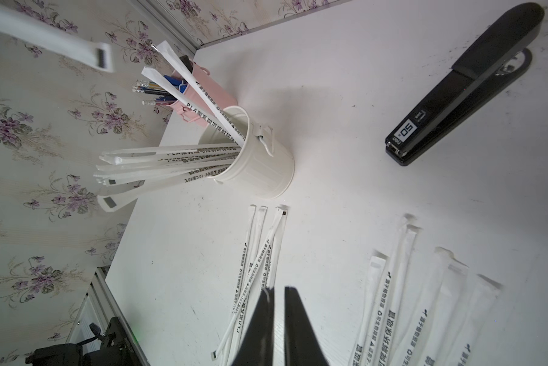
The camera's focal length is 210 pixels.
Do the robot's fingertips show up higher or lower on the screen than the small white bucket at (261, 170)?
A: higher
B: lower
B: lower
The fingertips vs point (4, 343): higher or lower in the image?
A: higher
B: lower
A: higher
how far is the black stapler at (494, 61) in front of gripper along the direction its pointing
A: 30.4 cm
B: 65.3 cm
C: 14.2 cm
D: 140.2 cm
C: 14.2 cm
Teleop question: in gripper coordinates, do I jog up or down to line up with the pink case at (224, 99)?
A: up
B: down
A: up
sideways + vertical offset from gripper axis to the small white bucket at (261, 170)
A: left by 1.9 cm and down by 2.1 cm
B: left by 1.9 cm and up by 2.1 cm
A: left by 1.9 cm and down by 2.1 cm
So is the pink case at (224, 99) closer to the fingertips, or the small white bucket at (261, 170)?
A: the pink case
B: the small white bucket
B: the small white bucket
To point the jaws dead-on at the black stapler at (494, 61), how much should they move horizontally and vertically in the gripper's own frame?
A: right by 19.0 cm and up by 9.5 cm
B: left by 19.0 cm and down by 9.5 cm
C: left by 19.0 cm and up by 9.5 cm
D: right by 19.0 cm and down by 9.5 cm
A: right by 19.0 cm and up by 9.5 cm
